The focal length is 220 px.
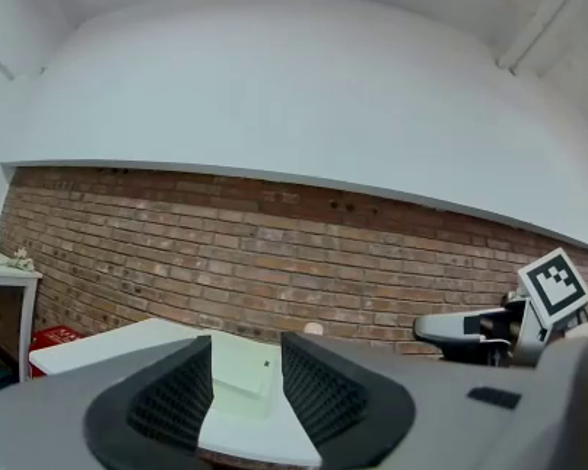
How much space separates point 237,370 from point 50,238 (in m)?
1.280

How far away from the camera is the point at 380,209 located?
1.009 meters

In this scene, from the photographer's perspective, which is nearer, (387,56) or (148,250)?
(148,250)

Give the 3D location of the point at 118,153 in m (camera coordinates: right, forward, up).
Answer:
(-0.809, 0.785, 0.384)

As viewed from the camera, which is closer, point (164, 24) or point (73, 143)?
point (73, 143)

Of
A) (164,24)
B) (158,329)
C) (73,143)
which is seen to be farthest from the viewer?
(164,24)

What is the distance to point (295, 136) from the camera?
0.876 m

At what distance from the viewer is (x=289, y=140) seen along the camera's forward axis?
871 mm

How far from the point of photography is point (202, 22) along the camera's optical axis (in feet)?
3.263

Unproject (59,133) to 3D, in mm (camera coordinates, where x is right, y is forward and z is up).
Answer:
(-1361, 761, 606)

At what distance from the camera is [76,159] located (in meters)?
0.760

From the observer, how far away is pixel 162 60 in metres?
0.908

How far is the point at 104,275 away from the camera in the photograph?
2.632 feet

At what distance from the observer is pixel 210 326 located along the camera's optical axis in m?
0.832

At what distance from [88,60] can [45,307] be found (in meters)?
1.751

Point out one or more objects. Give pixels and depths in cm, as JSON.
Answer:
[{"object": "folder", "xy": [244, 368], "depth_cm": 58.2}]

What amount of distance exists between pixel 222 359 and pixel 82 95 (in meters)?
1.687

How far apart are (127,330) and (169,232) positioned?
18.09 inches
